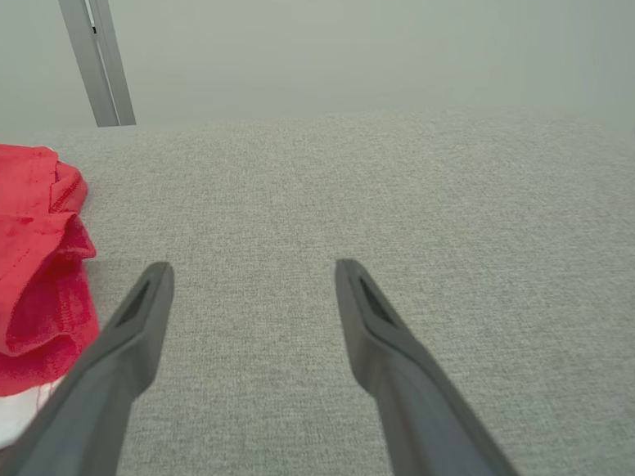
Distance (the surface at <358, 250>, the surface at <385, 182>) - 8 centimetres.
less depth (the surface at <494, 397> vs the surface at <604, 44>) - The surface at <494, 397>.
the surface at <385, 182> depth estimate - 30 centimetres.
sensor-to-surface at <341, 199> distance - 28 centimetres.
